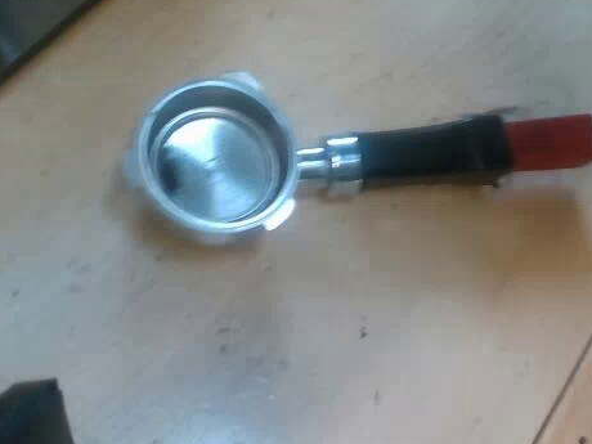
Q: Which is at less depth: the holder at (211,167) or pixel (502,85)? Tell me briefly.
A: The holder at (211,167) is closer to the camera.
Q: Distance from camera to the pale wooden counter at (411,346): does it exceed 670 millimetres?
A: no
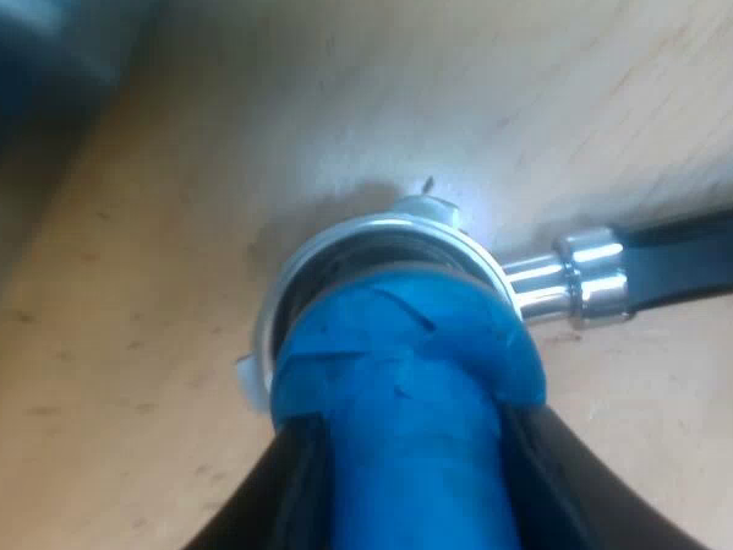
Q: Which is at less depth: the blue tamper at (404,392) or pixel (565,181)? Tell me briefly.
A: The blue tamper at (404,392) is closer to the camera.
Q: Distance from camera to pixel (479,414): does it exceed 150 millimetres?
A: no
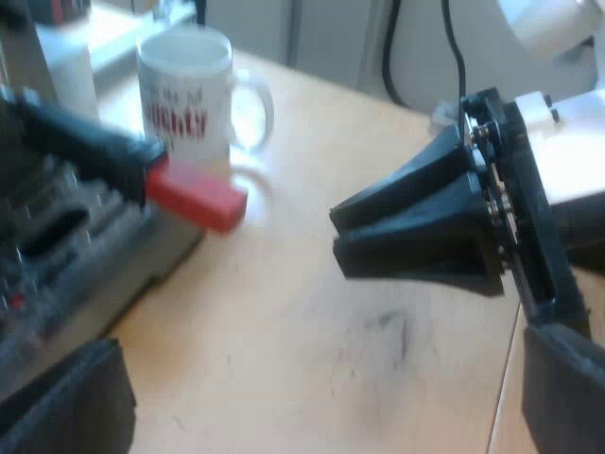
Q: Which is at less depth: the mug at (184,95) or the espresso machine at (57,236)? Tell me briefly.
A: The espresso machine is closer to the camera.
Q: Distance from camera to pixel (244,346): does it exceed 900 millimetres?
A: no
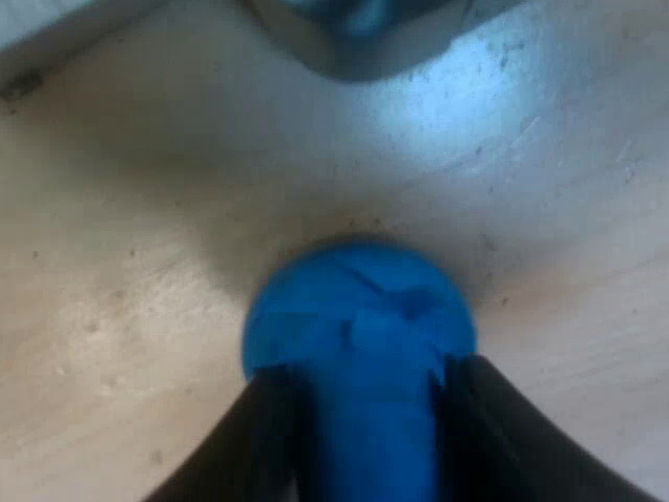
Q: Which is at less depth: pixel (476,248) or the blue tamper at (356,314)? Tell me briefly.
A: The blue tamper at (356,314) is closer to the camera.
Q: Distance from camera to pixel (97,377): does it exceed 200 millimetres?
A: no
